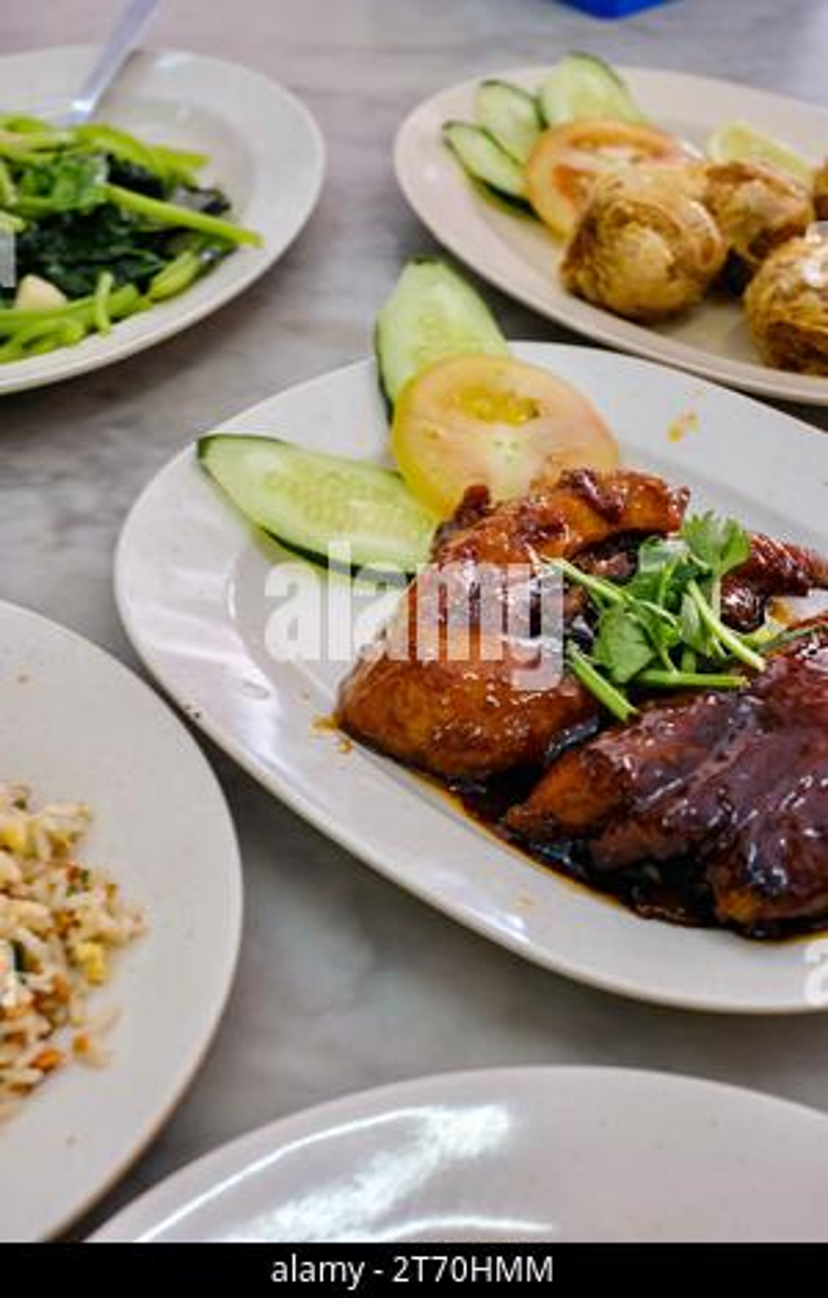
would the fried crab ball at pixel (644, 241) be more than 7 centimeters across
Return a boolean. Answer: false
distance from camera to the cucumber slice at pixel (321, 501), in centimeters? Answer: approximately 63.7 centimeters
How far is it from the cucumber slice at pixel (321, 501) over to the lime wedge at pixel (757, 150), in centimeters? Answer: approximately 26.9 centimeters
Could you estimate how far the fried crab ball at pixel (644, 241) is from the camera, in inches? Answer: approximately 28.2 inches
